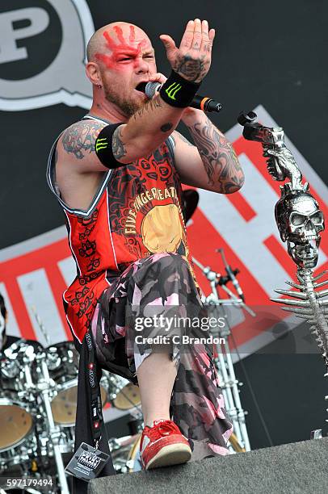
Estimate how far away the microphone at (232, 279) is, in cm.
872.7
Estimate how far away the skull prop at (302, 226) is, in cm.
477.0
